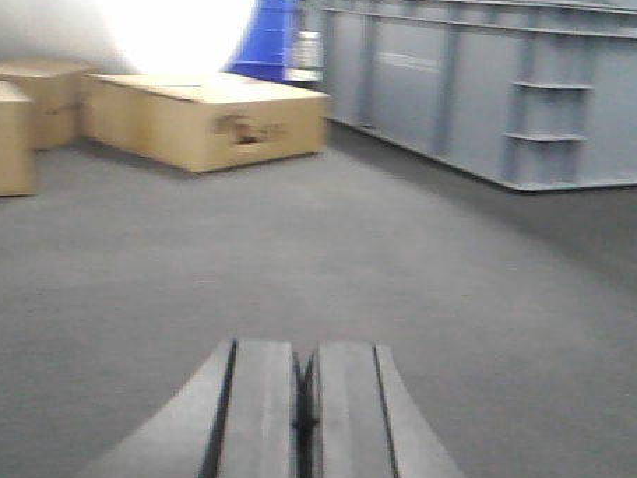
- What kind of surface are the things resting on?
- A plain dark grey surface
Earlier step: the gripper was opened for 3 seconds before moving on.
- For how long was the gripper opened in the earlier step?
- 3 seconds
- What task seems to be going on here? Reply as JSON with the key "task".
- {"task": "unclear, possibly handling boxes or a crate"}
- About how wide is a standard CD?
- A standard CD is about 12 centimetres across.
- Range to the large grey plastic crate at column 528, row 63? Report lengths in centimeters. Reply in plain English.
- About 82.6 centimeters from the camera.
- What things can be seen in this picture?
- Cardboard boxes, a grey plastic crate, something blue, a white rounded shape, gripper fingers
